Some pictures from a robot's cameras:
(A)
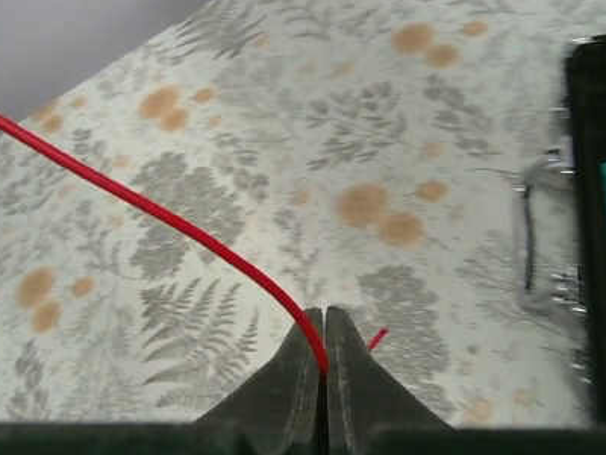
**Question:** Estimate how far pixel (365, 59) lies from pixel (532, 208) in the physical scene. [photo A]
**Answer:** 22.5 centimeters

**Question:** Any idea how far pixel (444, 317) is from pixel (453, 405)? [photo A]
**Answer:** 5.8 centimeters

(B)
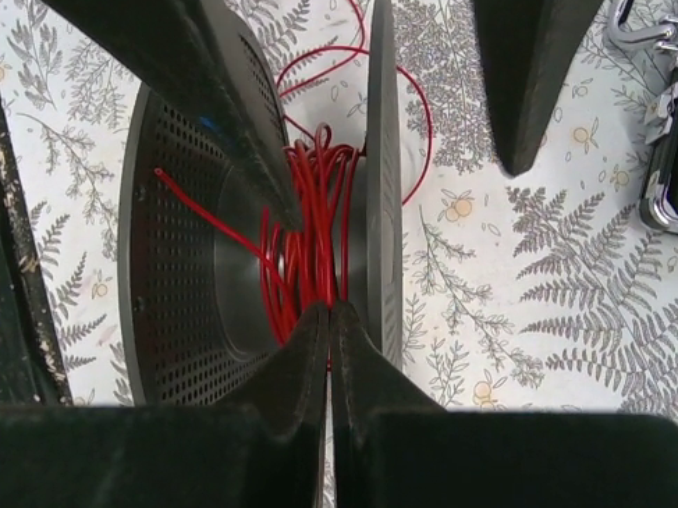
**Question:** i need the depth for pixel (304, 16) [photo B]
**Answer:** 34.7 centimeters

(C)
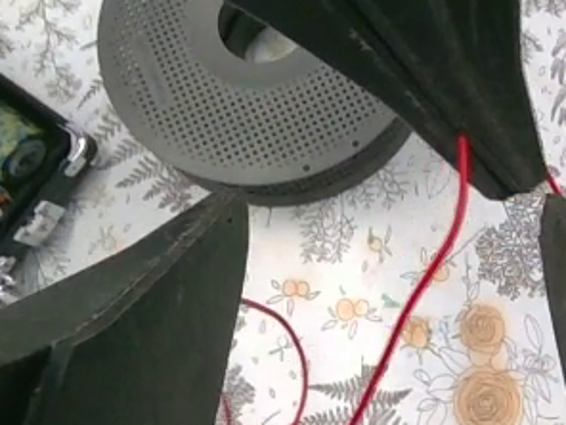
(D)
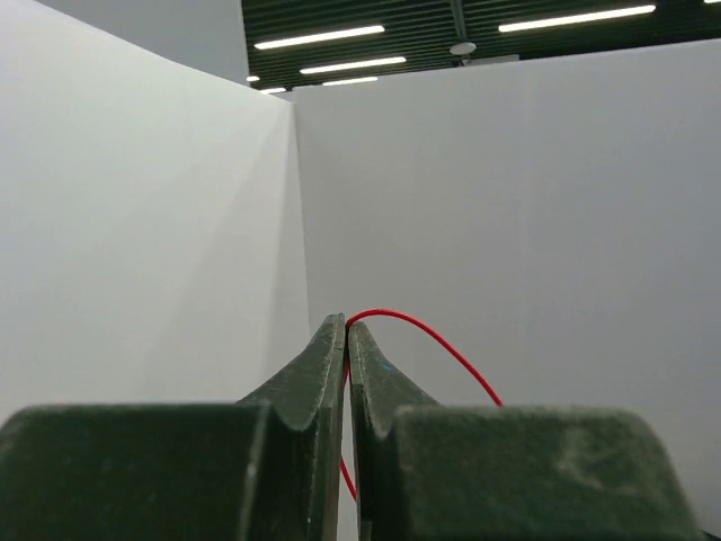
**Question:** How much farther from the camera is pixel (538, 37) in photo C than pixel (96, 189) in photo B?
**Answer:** 11.3 centimeters

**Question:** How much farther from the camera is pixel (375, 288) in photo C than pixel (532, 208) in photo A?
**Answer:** 6.4 centimeters

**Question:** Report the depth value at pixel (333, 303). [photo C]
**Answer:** 46.5 centimeters

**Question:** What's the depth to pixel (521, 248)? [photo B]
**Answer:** 31.5 centimeters

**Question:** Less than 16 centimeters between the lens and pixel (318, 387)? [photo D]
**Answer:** Yes

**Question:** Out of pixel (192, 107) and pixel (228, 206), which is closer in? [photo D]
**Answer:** Pixel (192, 107)

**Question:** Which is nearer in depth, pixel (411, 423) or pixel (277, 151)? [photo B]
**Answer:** Pixel (411, 423)

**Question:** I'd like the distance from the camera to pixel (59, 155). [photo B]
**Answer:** 36.4 centimeters

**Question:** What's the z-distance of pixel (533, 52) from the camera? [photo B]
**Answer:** 10.8 centimeters

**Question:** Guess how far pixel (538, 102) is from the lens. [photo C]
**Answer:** 46.2 centimeters

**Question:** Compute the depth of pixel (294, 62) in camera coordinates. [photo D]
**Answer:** 298.8 centimeters

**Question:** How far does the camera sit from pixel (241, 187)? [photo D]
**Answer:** 58.9 centimeters

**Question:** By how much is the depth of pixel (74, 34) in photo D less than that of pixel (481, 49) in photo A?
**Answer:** 14.7 centimeters

